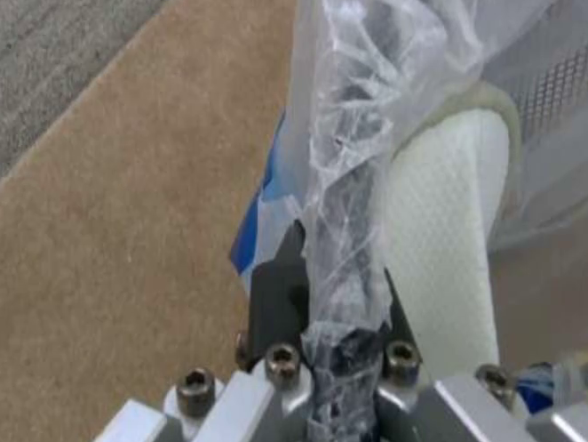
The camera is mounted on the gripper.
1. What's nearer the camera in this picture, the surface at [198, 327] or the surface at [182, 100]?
the surface at [198, 327]
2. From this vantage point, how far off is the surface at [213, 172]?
about 0.504 meters
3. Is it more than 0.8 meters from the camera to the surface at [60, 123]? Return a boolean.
false
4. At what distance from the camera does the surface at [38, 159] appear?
about 0.457 meters
